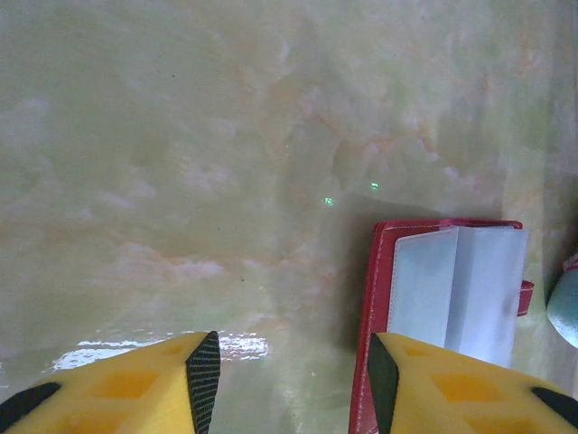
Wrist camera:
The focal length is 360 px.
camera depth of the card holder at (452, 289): 8 in
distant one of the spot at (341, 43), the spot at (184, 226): The spot at (341, 43)
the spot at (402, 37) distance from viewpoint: 6 in
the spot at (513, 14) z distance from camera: 8 in
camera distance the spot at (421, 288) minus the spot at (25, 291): 3 in
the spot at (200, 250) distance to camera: 5 in
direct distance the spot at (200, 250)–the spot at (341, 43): 4 in
